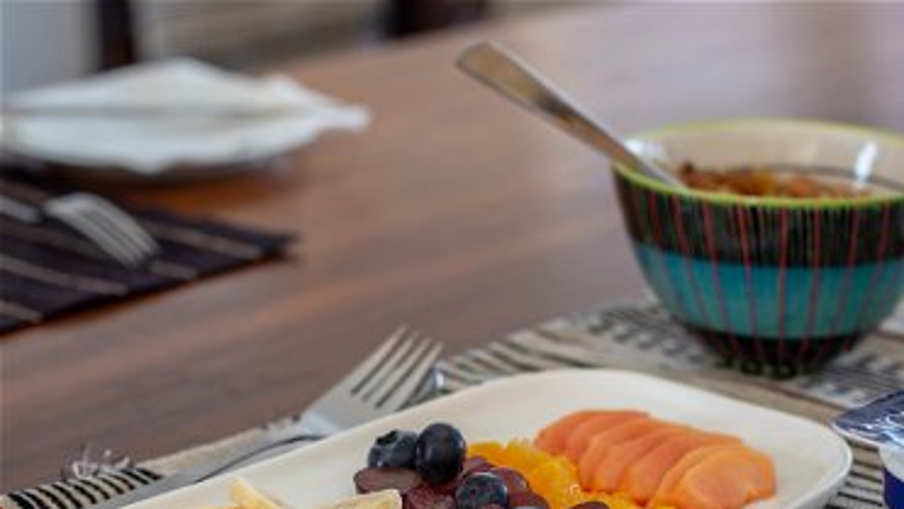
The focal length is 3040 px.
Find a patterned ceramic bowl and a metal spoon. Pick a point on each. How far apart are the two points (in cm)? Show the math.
Patterned ceramic bowl: pixel (785, 239), depth ≈ 118.6 cm
Metal spoon: pixel (551, 105), depth ≈ 121.3 cm
Difference across the image ≈ 10.7 cm
Depth difference = 121.3 - 118.6 = 2.7 cm
Distance = √(difference across the image² + depth difference²) = √(10.7² + 2.7²) = 11.0 cm
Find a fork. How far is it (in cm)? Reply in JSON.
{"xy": [317, 420], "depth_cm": 115.4}
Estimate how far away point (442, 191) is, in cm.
151.1
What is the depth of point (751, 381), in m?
1.237
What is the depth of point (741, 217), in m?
1.183
